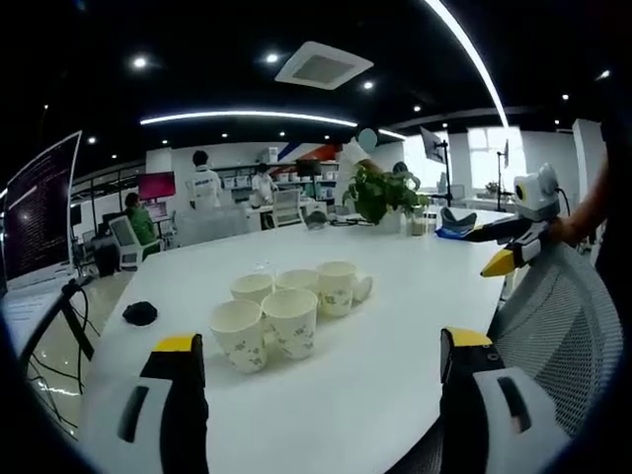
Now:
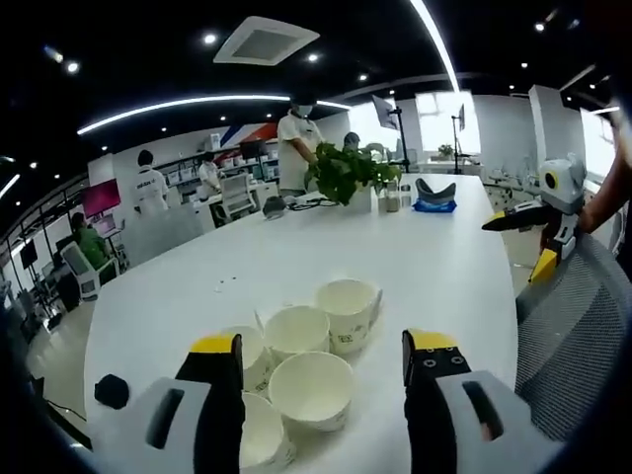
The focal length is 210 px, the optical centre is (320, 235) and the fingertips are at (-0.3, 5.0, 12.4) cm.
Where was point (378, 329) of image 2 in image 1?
[364, 307]
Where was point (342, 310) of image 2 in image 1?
[329, 273]
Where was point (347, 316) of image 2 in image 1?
[331, 277]
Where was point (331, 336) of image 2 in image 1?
[320, 296]
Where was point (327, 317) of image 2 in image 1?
[317, 276]
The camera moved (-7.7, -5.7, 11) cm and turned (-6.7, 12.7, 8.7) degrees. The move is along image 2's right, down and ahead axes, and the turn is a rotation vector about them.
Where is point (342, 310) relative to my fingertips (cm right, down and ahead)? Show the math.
Same point in image 1: (329, 273)
Lens distortion: small
Without the rotation = (329, 273) rotated by (6.7, -12.7, -8.7) degrees = (286, 250)
Disparity in y = 250 - 310 = -60 px
Pixels from centre = 250 - 235 = 15 px
Depth = (focal length × move down - pixels from centre × move ahead) / disparity = (210 × (-5.7) - 15 × 11) / (-60) = (-1197 - 165) / (-60) = -1362 / (-60) = 22.7 cm
Right of the camera ≈ 2.4 cm
Down from the camera ≈ 8.5 cm
From the fingertips = (right, down, depth) - fingertips = (2.4, 8.5, 22.7) - (-0.3, 5.0, 12.4) = (2.7, 3.5, 10.3) cm
Would closing now pinch that exact spot? no
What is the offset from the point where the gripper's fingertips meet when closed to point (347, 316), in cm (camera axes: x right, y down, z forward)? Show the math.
Same point in image 1: (331, 277)
Lens distortion: too large to triangulate
Depth ≈ 21.4 cm
Right of the camera ≈ 2.8 cm
Down from the camera ≈ 8.7 cm
From the fingertips = (right, down, depth) - fingertips = (2.8, 8.7, 21.4) - (-0.3, 5.0, 12.4) = (3.1, 3.7, 9.0) cm
Would closing now pinch that exact spot? no
